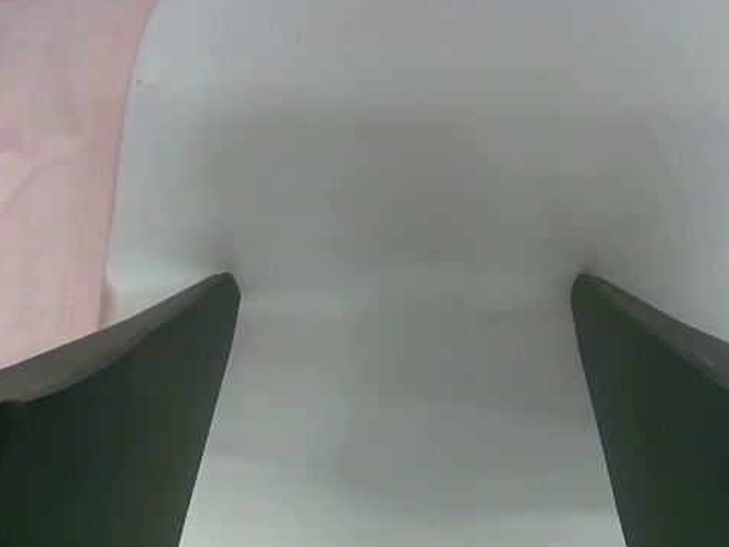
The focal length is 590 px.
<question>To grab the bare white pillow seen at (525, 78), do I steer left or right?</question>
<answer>Right.</answer>
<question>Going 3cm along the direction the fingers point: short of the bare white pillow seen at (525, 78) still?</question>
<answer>Yes.</answer>
